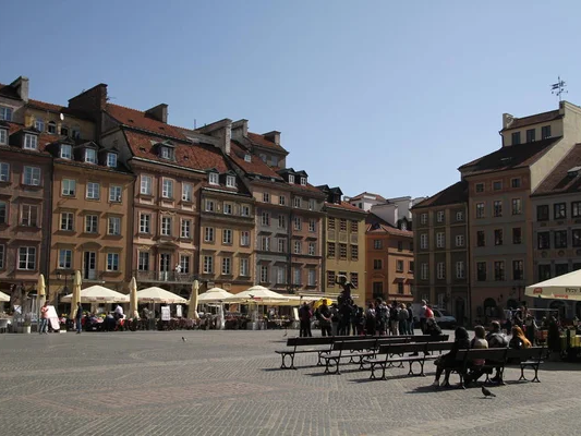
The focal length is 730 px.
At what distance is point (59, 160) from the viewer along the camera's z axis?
49529 millimetres

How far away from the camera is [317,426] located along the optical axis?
1000 centimetres

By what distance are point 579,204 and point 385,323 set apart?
102 ft

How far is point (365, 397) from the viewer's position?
13043mm

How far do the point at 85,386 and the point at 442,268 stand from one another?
2100 inches

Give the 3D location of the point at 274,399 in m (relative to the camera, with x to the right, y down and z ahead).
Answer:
(-0.28, 3.09, 12.51)

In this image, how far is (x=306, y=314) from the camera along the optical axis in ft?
90.5

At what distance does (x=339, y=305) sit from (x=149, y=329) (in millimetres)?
18124

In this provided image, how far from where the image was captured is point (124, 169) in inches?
2110

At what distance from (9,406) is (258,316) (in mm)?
37636

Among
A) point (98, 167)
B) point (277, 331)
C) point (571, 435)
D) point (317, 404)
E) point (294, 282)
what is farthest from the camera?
point (294, 282)

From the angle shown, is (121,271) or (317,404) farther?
(121,271)

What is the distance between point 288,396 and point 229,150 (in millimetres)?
52439

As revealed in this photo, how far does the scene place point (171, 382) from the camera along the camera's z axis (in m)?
14.6

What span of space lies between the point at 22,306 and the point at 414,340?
25.5 m

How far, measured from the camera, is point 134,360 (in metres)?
19.5

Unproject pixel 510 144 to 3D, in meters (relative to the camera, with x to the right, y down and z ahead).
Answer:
(19.44, -6.50, 64.52)

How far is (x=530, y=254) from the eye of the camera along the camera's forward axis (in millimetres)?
58054

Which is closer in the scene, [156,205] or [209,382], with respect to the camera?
[209,382]

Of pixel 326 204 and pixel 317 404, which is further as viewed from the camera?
pixel 326 204

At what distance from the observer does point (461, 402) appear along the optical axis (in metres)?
12.4

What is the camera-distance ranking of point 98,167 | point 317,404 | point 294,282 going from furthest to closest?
point 294,282 → point 98,167 → point 317,404

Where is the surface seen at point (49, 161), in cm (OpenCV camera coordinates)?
(-1607, -374, 4923)
